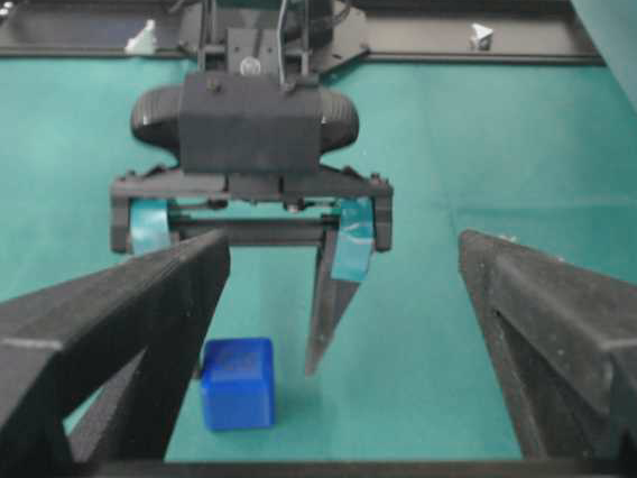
Query: How wide is the block at (238, 383), for grasping purposes?
Result: 3.7 centimetres
Query: In this picture, how far from the camera is the block at (238, 383)?
Result: 36.5 centimetres
